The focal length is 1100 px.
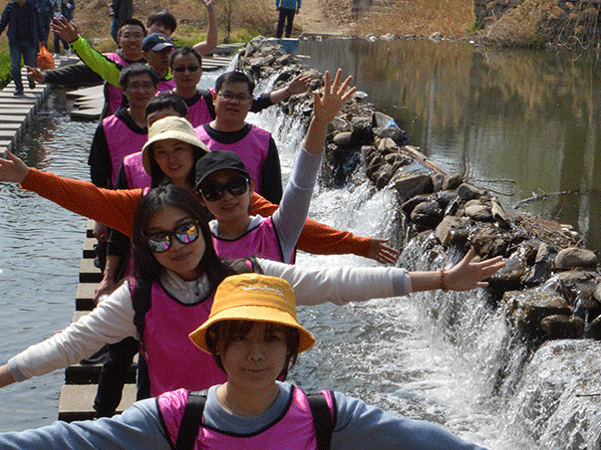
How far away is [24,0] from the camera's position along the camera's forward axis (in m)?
17.4

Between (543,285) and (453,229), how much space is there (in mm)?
1301

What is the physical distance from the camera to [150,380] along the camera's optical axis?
3600 millimetres

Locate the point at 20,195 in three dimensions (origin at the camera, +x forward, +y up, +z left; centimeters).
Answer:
(1202, 31, 301)

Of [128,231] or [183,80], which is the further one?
[183,80]

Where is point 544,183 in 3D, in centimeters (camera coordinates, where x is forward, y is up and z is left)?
(1092, 41, -245)

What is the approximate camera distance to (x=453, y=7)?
2592 cm

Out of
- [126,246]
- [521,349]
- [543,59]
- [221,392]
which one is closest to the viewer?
[221,392]

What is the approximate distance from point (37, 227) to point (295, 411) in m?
8.43

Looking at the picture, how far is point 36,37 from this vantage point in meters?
17.5

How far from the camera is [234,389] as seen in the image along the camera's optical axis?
2.55m

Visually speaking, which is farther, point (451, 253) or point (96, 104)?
point (96, 104)

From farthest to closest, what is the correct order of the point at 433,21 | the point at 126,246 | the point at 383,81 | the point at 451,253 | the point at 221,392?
1. the point at 433,21
2. the point at 383,81
3. the point at 451,253
4. the point at 126,246
5. the point at 221,392

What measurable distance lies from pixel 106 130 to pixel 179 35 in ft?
74.8

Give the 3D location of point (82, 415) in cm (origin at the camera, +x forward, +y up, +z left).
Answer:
(586, -101, 115)

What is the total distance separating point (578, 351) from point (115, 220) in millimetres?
3042

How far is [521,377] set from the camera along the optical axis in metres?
6.63

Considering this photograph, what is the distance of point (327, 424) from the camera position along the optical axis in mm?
2562

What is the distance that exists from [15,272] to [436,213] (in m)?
3.47

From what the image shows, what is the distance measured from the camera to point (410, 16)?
26.9 m

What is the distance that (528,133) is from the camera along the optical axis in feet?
44.1

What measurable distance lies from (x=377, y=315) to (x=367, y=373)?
4.55ft

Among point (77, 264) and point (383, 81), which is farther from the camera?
point (383, 81)
